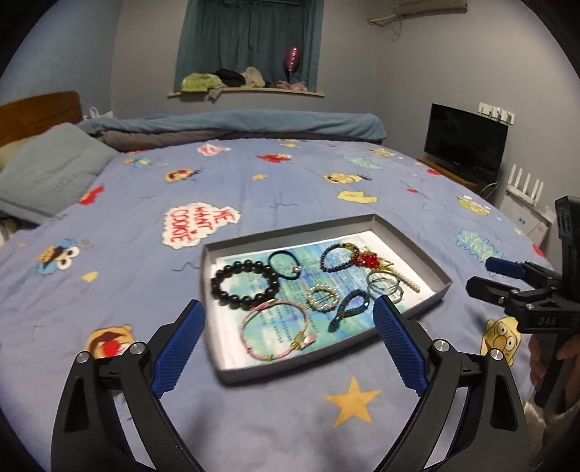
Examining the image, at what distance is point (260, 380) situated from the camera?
0.175 metres

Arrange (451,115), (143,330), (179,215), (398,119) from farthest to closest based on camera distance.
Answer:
(398,119)
(451,115)
(179,215)
(143,330)

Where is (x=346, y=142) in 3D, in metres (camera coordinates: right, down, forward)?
(0.318, -0.541, 1.141)

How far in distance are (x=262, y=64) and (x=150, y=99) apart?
1425 millimetres

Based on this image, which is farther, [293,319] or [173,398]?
[293,319]

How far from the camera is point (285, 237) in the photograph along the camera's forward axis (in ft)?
1.104

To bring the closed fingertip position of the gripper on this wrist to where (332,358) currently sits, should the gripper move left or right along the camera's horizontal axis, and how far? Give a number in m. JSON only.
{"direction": "right", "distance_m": 0.042}

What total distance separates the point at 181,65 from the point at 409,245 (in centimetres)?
237.4

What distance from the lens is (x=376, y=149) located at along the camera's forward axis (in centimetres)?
104.3

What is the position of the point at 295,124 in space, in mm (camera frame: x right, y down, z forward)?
(31, -626, 1101)

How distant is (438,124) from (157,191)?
187.2 cm

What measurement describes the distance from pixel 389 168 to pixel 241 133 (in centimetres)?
74.3

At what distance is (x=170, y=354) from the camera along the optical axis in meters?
0.070

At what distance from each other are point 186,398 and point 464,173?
1.802 meters

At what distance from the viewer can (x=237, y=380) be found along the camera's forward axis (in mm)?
165

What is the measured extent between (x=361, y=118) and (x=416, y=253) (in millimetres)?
1180

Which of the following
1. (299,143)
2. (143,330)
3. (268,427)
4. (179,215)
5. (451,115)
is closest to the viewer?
(268,427)

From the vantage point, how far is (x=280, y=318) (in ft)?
0.784

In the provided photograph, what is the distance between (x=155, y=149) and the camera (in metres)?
0.875

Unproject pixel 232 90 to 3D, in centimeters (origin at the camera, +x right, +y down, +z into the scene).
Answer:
(-56.1, -145.9, 178.0)

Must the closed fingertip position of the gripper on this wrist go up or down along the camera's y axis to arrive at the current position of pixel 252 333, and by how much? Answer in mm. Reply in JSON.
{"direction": "down", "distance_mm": 65}

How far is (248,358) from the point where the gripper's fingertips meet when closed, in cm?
11.0

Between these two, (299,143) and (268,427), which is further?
(299,143)

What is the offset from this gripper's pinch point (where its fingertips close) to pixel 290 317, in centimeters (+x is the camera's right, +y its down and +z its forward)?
(0.1, 5.3, 11.0)

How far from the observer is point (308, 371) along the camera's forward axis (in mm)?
185

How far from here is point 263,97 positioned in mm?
1923

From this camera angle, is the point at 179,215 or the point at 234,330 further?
the point at 179,215
